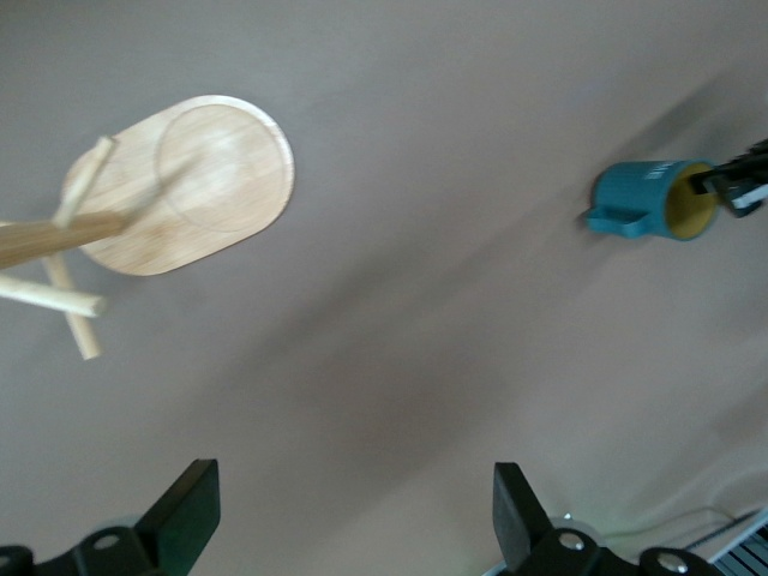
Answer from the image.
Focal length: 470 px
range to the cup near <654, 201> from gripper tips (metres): 0.413
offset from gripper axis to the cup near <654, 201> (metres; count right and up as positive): [0.265, 0.126]
